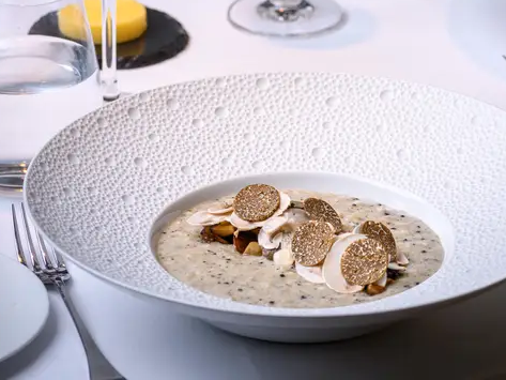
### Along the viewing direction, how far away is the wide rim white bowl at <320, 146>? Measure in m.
0.972 m

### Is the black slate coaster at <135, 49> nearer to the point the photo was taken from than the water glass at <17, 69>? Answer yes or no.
No

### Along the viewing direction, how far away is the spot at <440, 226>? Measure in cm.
91.4 cm

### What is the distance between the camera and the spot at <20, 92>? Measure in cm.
94.3 cm

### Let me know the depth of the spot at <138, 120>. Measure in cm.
96.0 cm

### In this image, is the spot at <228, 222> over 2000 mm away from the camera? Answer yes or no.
No

